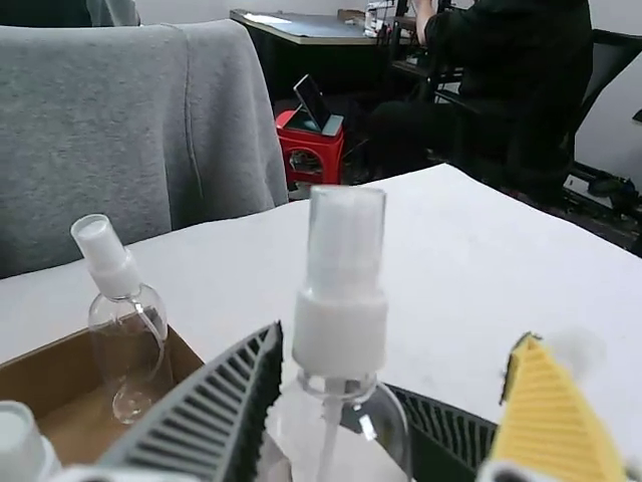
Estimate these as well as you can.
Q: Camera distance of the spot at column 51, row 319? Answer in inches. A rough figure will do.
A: Roughly 15 inches
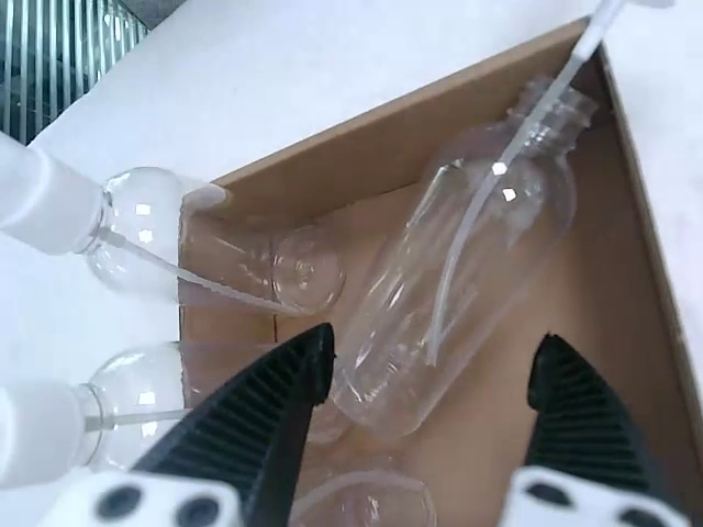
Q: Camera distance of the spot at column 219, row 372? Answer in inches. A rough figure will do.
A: Roughly 6 inches
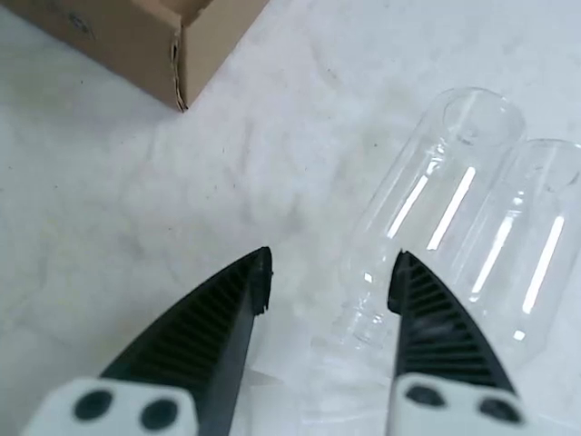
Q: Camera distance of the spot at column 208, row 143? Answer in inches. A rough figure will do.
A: Roughly 8 inches
